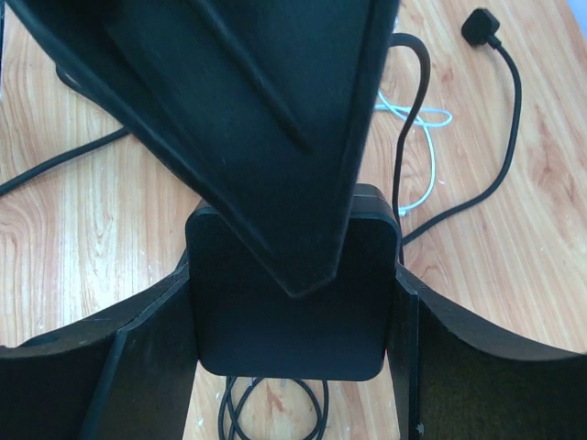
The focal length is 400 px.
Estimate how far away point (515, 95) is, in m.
0.473
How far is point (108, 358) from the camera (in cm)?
7.3
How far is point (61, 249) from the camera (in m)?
0.317
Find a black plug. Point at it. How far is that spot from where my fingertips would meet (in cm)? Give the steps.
Where the fingertips would meet: pixel (295, 269), depth ≈ 14.9 cm
Black plug: pixel (481, 25), depth ≈ 47.2 cm
Ahead = object depth - fingertip depth = 47.2 - 14.9 = 32.3 cm
Right of the fingertips ≈ 21.1 cm
Down from the fingertips ≈ -25.2 cm
Straight-line distance = sqrt(ahead^2 + right^2 + down^2) = sqrt(32.3^2 + 21.1^2 + (-25.2)^2) = 46.1 cm
